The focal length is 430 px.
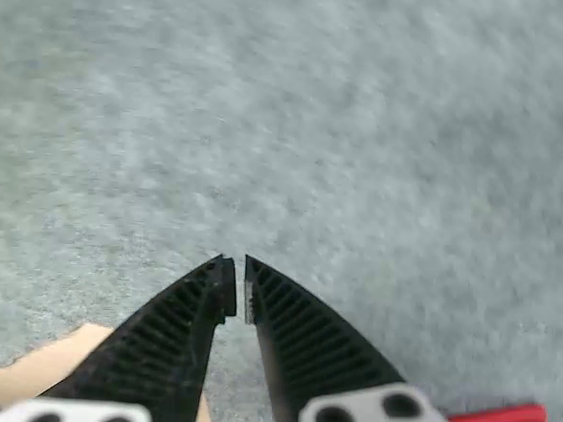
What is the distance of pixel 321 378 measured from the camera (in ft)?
0.288

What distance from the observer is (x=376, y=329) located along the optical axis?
272 millimetres

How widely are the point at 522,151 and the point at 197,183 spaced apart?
0.173 m

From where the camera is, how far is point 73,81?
0.710ft

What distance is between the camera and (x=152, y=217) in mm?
243

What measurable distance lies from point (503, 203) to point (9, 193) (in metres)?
0.272

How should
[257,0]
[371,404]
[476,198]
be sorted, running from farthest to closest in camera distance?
[476,198] > [257,0] > [371,404]

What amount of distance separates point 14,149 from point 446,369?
0.288m

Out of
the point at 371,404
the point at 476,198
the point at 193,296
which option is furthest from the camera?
the point at 476,198

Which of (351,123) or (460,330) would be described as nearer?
(351,123)

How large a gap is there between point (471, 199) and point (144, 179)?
7.07 inches

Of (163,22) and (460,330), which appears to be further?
(460,330)

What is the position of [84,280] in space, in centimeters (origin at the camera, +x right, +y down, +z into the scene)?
(-11.7, 4.2, 25.6)

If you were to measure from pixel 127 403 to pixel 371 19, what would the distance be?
0.636 ft

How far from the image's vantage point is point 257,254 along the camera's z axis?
0.828ft

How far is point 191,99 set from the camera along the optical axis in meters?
0.220

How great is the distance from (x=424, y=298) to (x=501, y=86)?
0.125 meters

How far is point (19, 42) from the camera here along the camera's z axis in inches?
8.28

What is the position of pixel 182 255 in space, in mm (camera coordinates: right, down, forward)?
(-58, 26, 252)

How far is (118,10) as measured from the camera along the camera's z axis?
0.205 m

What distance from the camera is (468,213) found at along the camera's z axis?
9.71 inches

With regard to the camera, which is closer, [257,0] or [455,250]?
[257,0]

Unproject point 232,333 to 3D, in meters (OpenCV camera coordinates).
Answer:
(-0.031, 0.076, 0.271)
